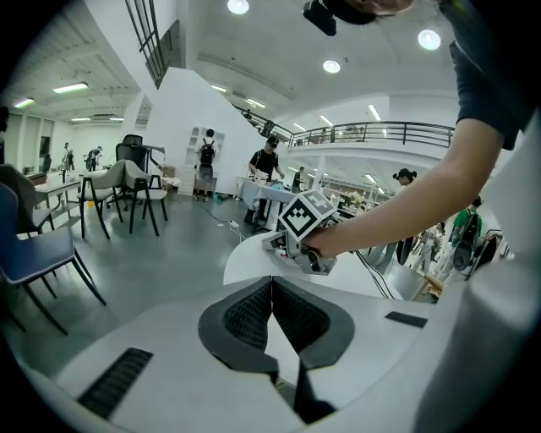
farthest of point (229, 116) and point (233, 272): point (229, 116)
which nearer point (371, 112) or point (207, 286): point (207, 286)
point (257, 112) compared to point (382, 159), nearer: point (382, 159)
viewer distance to point (310, 113): 6.3 meters
